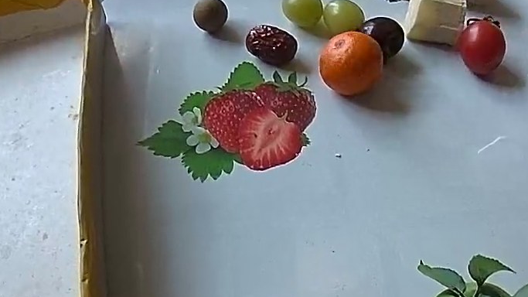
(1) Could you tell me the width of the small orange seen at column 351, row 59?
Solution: I'd say 3.4cm.
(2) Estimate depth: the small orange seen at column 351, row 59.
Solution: Close to 24.2cm.
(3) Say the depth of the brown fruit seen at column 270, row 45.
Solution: About 26.0cm from the camera.
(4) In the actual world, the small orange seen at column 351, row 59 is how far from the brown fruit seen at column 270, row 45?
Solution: It comes to 4.9cm.
